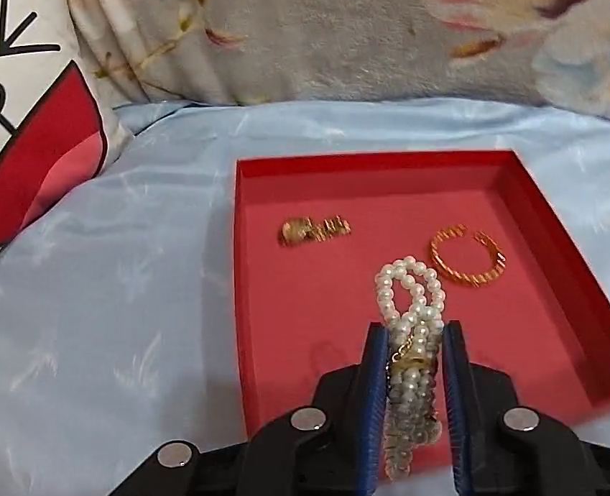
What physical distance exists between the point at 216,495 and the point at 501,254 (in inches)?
12.37

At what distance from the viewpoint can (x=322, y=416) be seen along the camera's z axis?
84 millimetres

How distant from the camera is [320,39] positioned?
1.334 ft

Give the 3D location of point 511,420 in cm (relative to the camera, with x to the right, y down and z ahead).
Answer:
(3.7, 3.3, 7.2)

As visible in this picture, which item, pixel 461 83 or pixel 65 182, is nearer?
pixel 65 182

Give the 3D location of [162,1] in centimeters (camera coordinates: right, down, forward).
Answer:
(-15.7, -23.7, 37.9)

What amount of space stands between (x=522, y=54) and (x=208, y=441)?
44.6 cm

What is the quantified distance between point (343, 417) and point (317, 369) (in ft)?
0.645

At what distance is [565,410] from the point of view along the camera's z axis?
247 mm

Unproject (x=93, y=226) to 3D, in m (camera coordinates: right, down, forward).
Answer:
(-0.187, -0.015, 0.354)

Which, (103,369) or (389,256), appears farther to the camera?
(389,256)

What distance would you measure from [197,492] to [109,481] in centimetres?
20.5

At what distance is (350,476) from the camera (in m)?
0.073

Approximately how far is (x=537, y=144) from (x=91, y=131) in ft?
1.472

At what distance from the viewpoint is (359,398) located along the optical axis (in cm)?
9.0

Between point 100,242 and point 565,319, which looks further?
point 100,242

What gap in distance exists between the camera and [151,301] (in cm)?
31.4

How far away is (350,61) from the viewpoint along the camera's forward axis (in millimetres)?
426

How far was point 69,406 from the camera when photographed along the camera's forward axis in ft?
0.831

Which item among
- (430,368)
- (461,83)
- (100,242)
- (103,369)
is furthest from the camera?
(461,83)

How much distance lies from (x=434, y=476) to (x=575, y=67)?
1.401 feet

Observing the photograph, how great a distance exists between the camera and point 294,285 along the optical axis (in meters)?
0.323

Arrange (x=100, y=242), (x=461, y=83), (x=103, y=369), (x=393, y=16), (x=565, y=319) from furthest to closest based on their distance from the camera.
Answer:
(x=461, y=83) > (x=393, y=16) > (x=100, y=242) > (x=565, y=319) > (x=103, y=369)
